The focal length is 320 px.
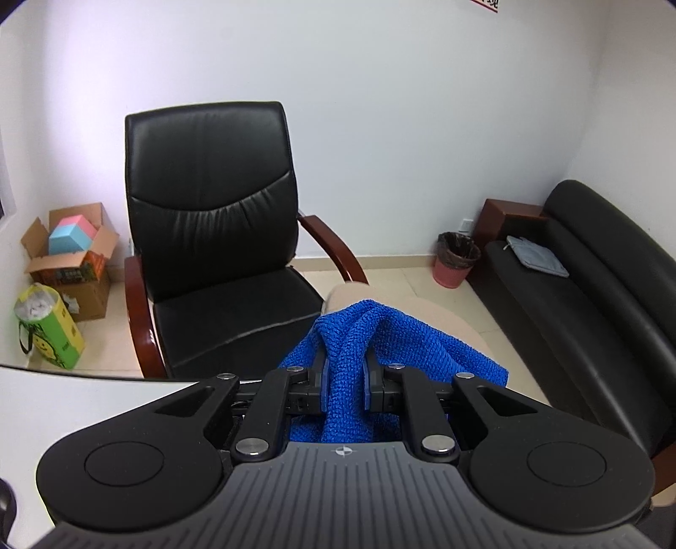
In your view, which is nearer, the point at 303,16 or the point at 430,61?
the point at 303,16

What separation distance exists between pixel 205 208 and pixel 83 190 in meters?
0.909

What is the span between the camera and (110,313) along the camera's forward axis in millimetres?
1252

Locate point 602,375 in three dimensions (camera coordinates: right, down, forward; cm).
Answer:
(108.6, 40.7, 98.3)

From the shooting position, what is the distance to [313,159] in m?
1.348

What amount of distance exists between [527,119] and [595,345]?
49.36 inches

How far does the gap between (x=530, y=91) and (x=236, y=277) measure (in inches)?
68.15

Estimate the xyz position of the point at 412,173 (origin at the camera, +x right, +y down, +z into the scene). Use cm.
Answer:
(32.6, -53.4, 152.1)

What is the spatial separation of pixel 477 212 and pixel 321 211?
3.110 ft

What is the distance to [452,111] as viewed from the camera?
1327 mm

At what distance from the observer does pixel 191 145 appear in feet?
2.298

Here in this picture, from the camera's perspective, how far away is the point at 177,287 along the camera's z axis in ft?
2.777

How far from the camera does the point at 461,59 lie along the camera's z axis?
115.1 cm

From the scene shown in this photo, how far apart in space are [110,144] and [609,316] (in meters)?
2.530

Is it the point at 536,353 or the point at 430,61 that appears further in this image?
the point at 536,353

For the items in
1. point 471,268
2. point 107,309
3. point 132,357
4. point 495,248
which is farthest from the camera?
point 471,268

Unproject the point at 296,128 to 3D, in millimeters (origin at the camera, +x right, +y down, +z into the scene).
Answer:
(-215, -640, 1229)

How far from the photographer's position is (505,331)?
1.588 meters

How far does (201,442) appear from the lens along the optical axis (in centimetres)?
5.7

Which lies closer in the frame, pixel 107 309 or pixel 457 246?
pixel 107 309

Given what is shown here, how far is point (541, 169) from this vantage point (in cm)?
167.8

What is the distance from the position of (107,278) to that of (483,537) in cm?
180.7

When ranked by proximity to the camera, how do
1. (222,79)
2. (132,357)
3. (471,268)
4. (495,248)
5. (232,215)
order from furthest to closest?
1. (471,268)
2. (495,248)
3. (132,357)
4. (222,79)
5. (232,215)
